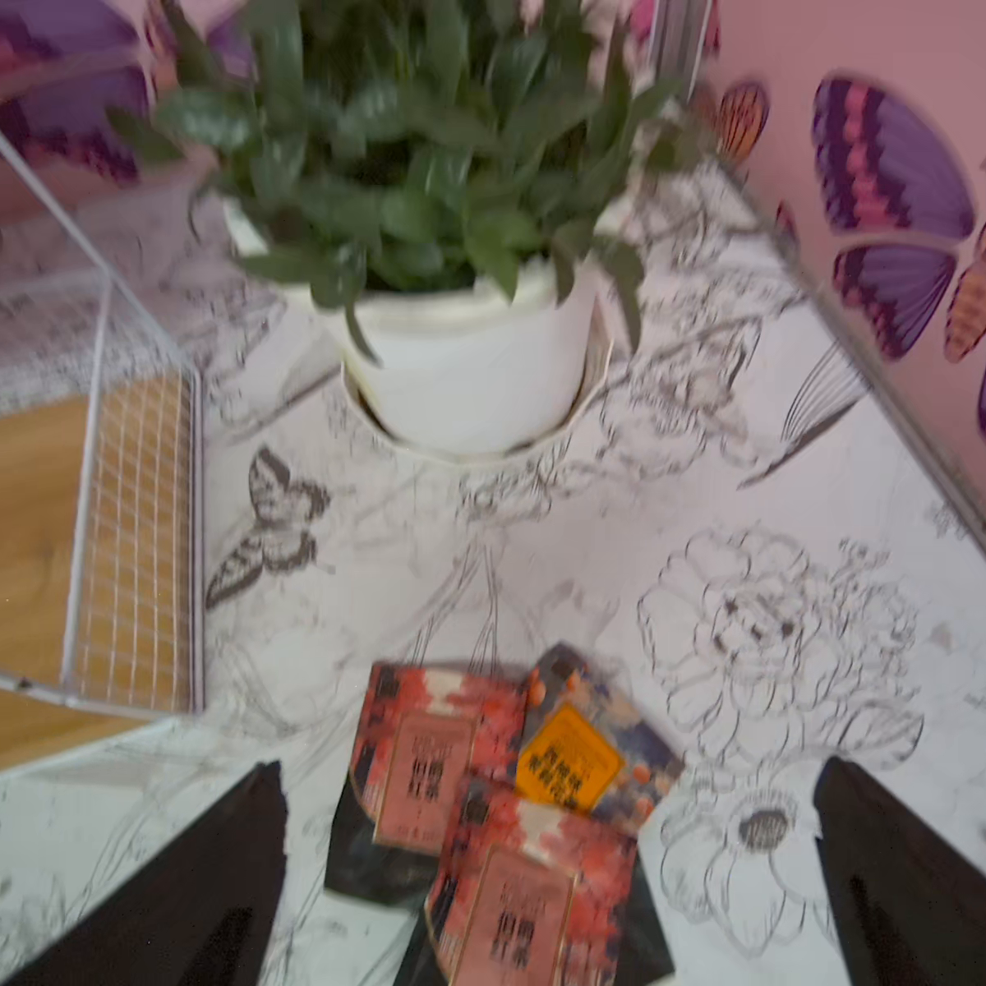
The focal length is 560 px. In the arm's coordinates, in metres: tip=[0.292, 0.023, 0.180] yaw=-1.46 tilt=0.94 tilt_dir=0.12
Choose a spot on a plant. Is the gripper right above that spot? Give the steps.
Plant: at (467, 366)
Where the gripper would land: (557, 793)
Error right in the picture ≈ -0.038 m
Error up in the picture ≈ 0.148 m
Picture right, in the arm's axes = (cos(yaw), sin(yaw)) = (cos(-1.46), sin(-1.46)) = (0.111, -0.994)
Picture up, in the arm's axes = (-sin(yaw), cos(yaw)) = (0.994, 0.111)
Move = error right × picture right + error up × picture up = -0.038 × (0.111, -0.994) + 0.148 × (0.994, 0.111) = (0.143, 0.054) m
Goal = tip + move = (0.292, 0.023) + (0.143, 0.054) = (0.435, 0.077) m
Distance to move = √(0.143² + 0.054²) = 0.153 m
Lined up (within 0.02 m)? 0.153 ≥ 0.02, so no
